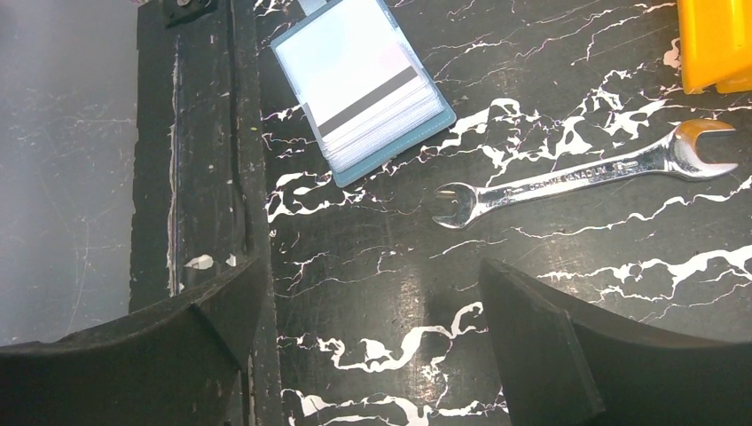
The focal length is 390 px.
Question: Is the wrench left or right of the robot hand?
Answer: Right!

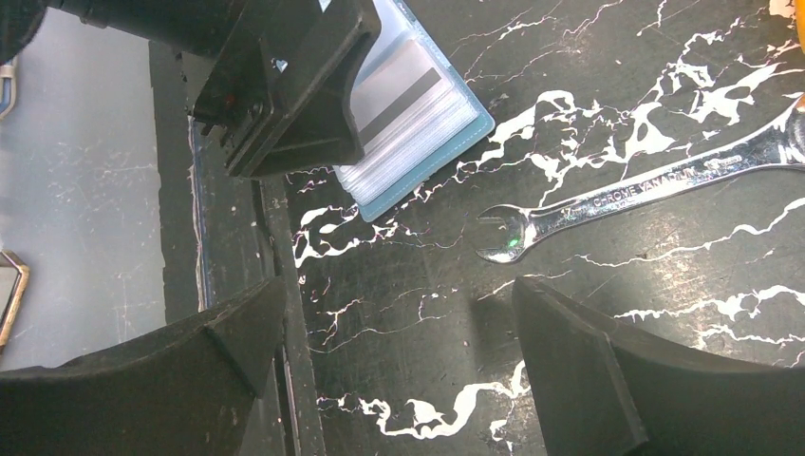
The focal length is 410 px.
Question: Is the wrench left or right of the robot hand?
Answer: Right!

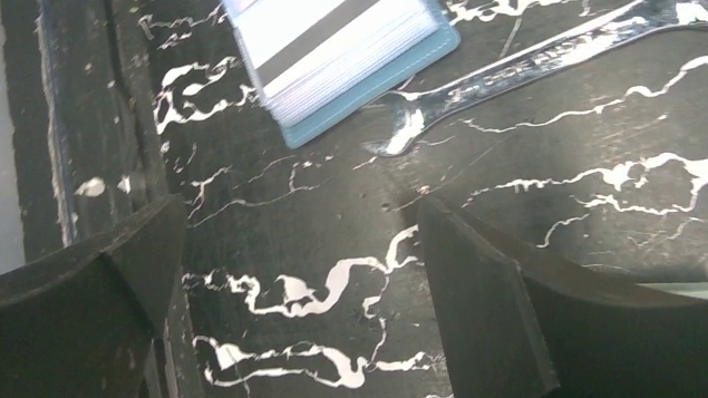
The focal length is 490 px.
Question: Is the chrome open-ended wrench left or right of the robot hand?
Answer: Right!

